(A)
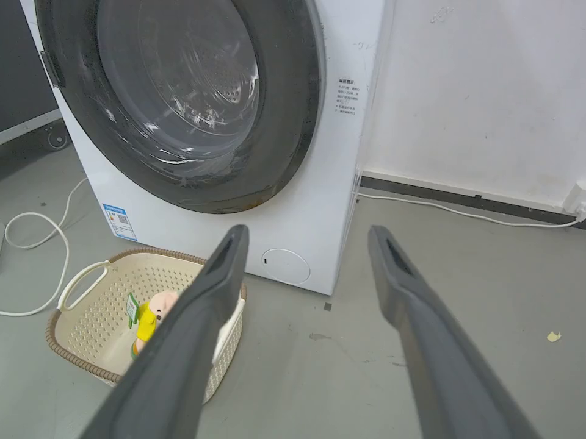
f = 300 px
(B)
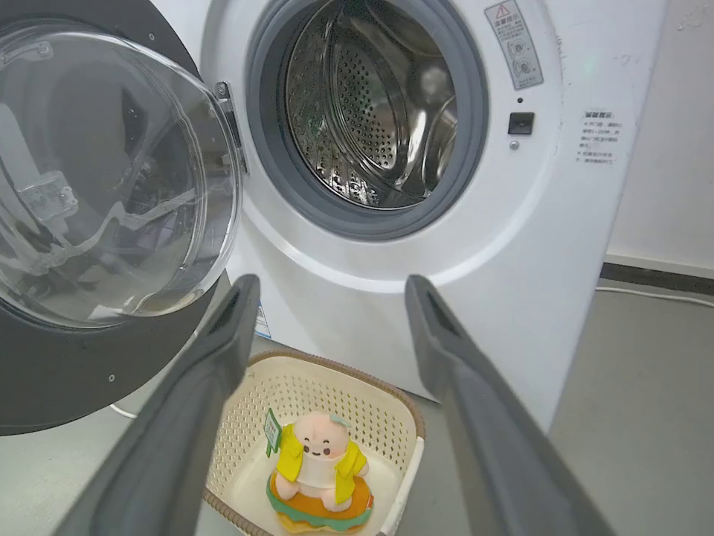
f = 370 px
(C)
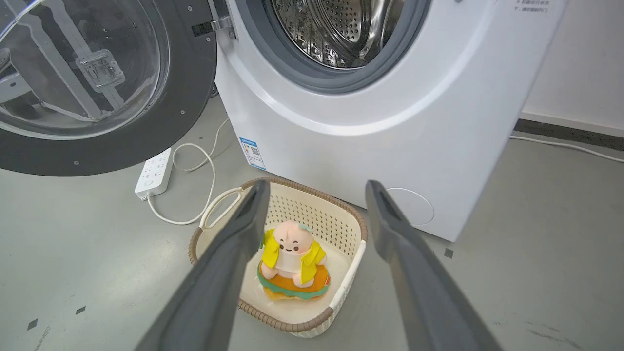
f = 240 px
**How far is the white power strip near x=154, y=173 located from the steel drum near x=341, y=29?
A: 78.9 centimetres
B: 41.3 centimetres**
A

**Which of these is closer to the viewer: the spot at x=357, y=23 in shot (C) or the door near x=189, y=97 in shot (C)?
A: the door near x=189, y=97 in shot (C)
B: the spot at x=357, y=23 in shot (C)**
A

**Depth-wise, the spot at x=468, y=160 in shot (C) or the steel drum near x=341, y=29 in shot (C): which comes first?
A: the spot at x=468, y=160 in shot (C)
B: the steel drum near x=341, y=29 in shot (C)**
A

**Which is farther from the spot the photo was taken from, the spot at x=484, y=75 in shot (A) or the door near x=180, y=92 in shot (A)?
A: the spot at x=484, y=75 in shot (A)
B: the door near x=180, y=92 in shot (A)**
A

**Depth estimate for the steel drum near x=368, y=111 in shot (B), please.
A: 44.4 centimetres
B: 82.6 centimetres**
B

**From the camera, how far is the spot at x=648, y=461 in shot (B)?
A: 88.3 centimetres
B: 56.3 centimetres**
B

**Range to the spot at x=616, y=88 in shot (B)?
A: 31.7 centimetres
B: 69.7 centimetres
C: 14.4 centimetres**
A

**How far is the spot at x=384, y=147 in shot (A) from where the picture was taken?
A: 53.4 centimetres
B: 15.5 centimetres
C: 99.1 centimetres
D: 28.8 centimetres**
C

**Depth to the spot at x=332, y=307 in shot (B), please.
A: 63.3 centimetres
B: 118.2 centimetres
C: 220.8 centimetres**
A

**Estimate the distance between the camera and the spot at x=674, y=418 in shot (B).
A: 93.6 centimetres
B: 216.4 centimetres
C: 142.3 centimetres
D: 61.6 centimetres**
D

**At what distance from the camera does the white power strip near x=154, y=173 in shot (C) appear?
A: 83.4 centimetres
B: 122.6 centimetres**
A

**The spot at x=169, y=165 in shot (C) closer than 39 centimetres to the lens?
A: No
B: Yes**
A

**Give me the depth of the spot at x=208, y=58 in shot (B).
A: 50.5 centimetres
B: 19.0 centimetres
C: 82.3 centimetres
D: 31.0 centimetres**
A

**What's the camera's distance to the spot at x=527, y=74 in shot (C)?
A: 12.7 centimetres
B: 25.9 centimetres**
B

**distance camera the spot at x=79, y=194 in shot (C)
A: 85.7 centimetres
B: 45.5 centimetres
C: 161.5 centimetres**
A

